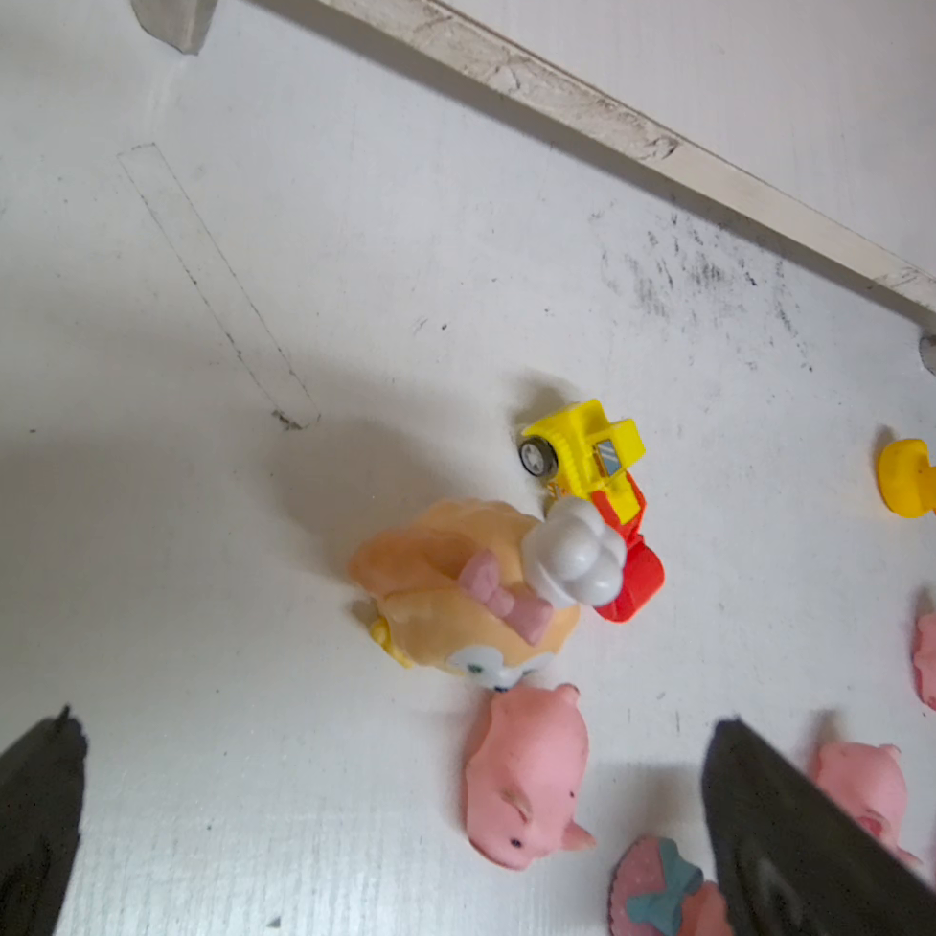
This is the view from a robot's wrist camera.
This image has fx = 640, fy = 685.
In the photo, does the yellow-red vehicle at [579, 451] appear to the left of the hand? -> no
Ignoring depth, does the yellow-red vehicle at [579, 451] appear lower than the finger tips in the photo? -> No.
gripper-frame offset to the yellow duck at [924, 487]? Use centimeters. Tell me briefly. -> Go 26.8cm right, 9.9cm down and 20.6cm forward.
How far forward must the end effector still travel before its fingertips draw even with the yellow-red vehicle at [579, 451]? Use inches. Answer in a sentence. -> The forward offset of the yellow-red vehicle at [579, 451] from the gripper's fingertips along the tool axis is 4.7in.
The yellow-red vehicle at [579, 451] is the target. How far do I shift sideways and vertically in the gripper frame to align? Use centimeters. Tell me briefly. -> Move 6.2cm right and 2.5cm down.
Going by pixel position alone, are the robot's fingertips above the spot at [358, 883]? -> Yes.
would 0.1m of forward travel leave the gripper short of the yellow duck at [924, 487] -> yes
